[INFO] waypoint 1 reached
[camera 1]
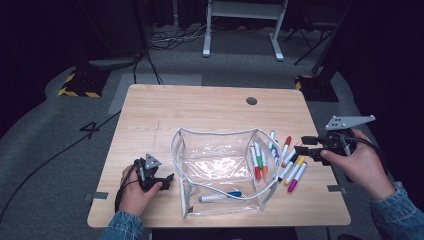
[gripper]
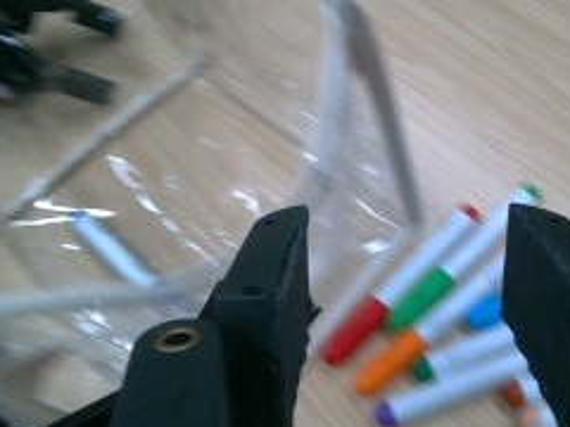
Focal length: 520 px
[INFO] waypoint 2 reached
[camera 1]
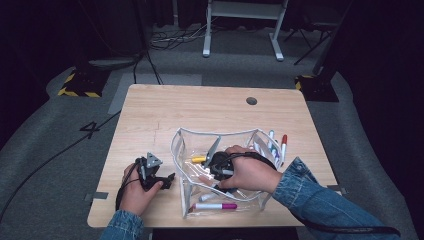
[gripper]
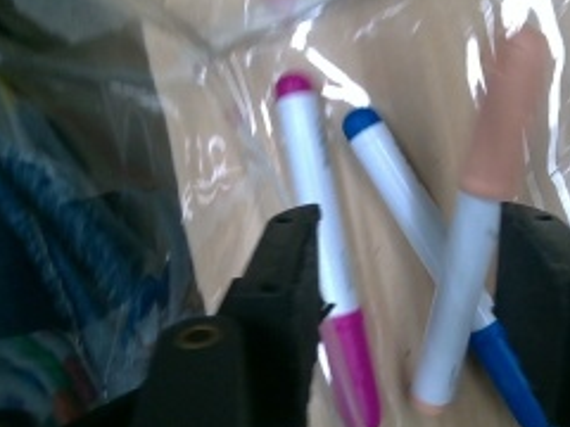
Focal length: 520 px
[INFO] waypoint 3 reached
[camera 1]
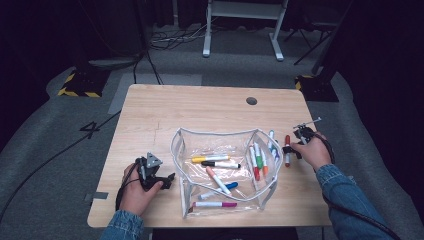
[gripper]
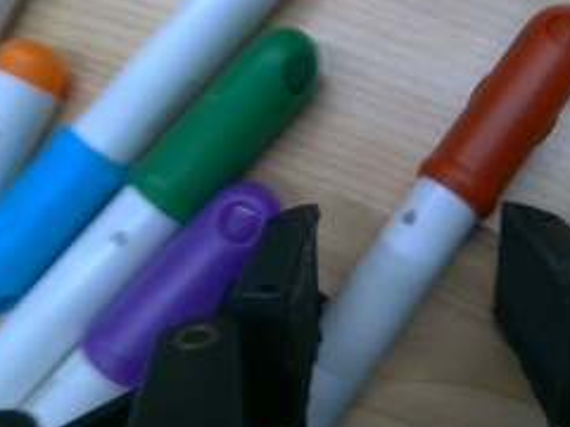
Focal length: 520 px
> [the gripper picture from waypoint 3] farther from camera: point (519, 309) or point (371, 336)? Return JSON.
{"result": "point (371, 336)"}
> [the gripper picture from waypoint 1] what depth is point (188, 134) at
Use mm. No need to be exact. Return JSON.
{"result_mm": 418}
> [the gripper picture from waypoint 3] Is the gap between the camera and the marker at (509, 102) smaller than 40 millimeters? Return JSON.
{"result": false}
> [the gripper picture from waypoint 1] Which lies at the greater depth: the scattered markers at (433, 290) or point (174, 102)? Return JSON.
{"result": "point (174, 102)"}
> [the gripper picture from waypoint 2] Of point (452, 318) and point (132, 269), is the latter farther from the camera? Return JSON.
{"result": true}
